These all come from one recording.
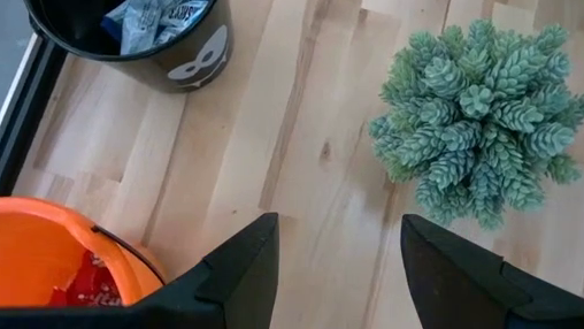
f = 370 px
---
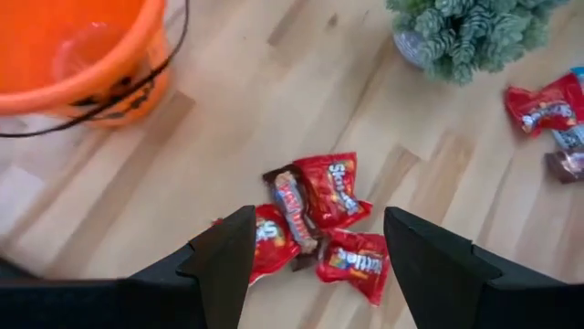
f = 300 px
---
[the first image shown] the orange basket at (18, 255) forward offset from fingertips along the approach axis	13.1 cm
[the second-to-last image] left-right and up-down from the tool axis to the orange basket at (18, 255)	left: 22.0 cm; down: 9.8 cm
